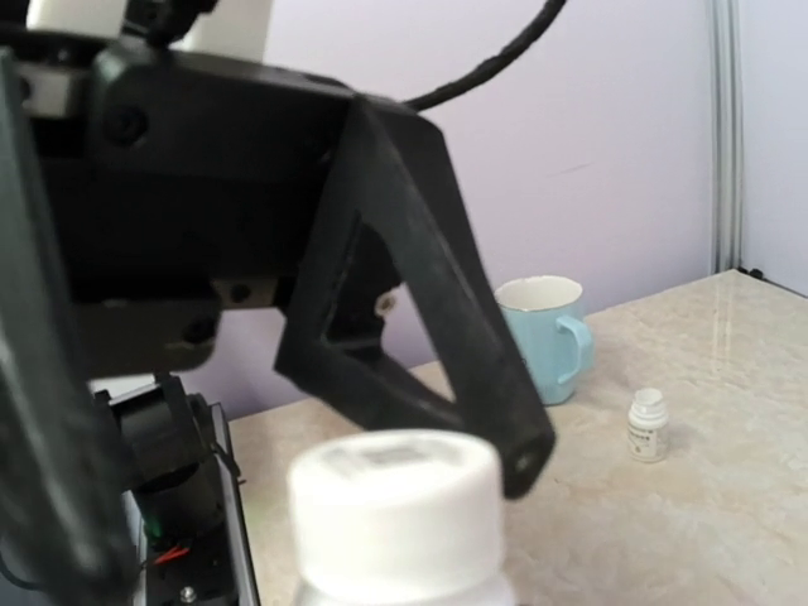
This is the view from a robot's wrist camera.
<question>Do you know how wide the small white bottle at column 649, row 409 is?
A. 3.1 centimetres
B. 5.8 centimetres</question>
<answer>A.</answer>
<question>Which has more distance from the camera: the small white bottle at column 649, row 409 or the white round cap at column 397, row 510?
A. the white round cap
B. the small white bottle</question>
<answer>B.</answer>
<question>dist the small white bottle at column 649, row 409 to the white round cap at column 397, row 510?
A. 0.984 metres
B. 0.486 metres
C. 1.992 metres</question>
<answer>B.</answer>
